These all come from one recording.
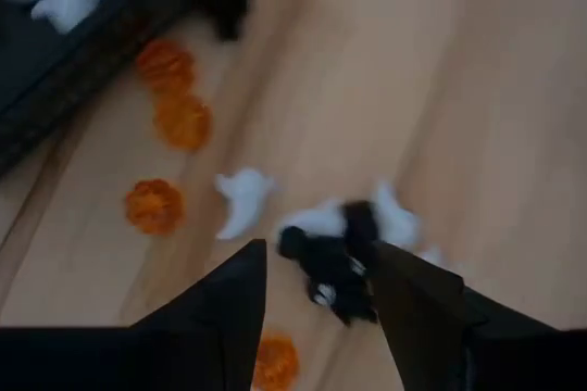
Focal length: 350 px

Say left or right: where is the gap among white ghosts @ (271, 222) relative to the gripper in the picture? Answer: left
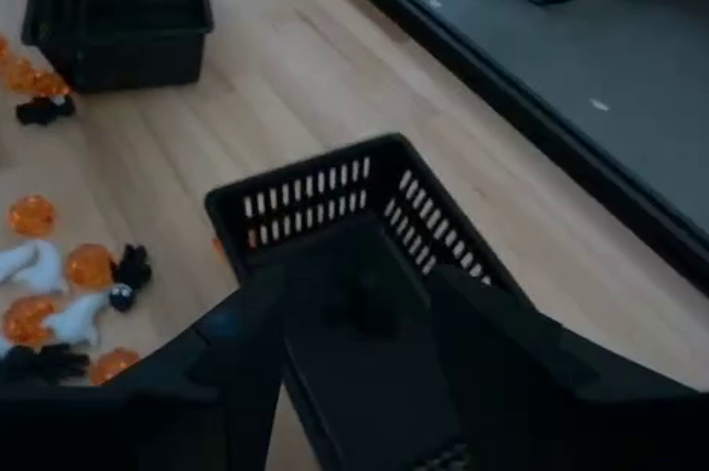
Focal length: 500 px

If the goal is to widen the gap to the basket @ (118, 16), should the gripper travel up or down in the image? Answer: down
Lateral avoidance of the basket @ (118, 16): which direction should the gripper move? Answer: right
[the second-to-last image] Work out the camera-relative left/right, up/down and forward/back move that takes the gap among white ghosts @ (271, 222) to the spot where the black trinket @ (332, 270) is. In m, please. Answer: 0.026 right; 0.020 down; 0.008 back
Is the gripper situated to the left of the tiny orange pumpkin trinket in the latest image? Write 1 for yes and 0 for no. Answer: 0
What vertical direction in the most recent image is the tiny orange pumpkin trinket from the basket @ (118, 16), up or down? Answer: down
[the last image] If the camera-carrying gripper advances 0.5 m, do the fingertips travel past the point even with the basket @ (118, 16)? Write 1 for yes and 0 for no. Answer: 1
